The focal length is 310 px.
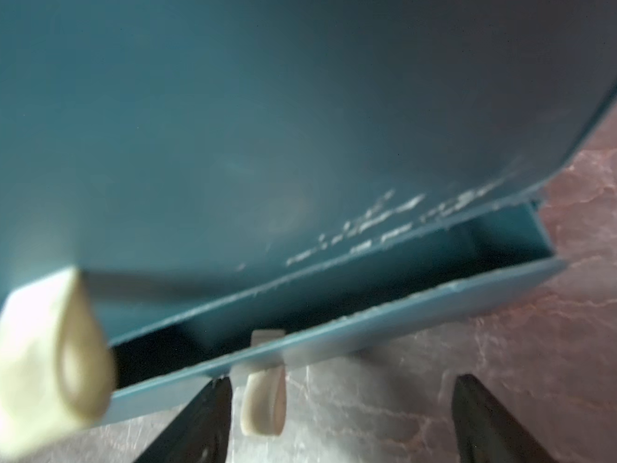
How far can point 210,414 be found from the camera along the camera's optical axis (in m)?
0.087

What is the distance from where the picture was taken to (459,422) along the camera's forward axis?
0.090 meters

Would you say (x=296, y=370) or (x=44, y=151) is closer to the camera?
(x=44, y=151)

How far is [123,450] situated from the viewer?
0.173 metres

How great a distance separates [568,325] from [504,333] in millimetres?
24

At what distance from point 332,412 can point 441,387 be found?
0.048m

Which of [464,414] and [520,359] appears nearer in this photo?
[464,414]

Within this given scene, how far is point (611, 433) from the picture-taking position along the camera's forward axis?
10.3 cm

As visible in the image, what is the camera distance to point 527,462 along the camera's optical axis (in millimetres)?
60

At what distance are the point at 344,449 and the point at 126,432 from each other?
117 millimetres

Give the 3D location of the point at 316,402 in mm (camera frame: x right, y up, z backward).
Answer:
(4, -70, -142)

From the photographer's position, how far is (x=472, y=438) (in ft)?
0.268

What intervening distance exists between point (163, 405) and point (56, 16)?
145mm

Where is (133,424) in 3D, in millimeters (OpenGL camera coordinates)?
(-89, -92, -175)

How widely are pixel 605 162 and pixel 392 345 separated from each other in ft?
0.401

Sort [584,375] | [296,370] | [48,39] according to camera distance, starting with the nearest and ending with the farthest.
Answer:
1. [48,39]
2. [584,375]
3. [296,370]

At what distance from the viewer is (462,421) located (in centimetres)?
8.8

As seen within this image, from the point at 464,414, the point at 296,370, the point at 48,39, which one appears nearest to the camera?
the point at 48,39

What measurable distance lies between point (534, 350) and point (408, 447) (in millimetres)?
61

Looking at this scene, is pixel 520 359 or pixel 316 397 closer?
pixel 520 359

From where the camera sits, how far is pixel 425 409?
0.125m

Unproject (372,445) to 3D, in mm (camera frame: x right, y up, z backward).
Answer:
(27, -81, -129)

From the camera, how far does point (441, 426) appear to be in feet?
0.400
